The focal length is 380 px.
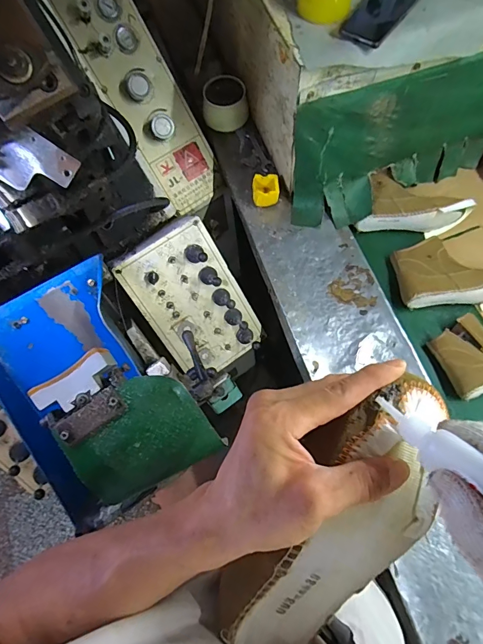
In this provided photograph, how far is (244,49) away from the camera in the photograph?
0.858m

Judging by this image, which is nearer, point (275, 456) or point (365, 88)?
point (275, 456)

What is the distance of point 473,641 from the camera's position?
65.0 centimetres

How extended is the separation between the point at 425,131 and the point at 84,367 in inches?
34.75

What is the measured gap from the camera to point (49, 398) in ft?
1.608

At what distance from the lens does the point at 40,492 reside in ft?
2.643

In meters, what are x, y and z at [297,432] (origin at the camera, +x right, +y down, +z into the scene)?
(0.034, 0.067, 0.229)

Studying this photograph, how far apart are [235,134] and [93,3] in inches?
16.23

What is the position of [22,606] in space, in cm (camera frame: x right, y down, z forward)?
(-16.6, 21.6, 28.7)

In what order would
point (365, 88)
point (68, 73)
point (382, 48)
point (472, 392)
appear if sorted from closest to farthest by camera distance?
point (68, 73) → point (382, 48) → point (365, 88) → point (472, 392)

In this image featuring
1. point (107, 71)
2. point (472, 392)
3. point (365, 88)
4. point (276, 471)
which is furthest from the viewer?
point (107, 71)

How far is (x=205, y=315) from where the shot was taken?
2.917ft

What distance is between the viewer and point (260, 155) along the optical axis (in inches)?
39.19

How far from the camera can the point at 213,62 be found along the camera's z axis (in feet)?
3.757

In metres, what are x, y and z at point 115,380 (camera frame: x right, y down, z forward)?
(-0.169, 0.079, 0.511)

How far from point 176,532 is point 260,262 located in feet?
2.402

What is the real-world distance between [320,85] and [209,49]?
2.148 ft

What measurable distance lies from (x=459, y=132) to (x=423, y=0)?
334 millimetres

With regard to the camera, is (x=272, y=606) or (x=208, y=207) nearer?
(x=272, y=606)

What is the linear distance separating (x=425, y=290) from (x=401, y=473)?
69.6 centimetres

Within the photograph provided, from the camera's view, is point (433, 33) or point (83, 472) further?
point (433, 33)

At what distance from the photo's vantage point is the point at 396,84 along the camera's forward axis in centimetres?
72.7

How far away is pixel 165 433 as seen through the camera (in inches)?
20.08
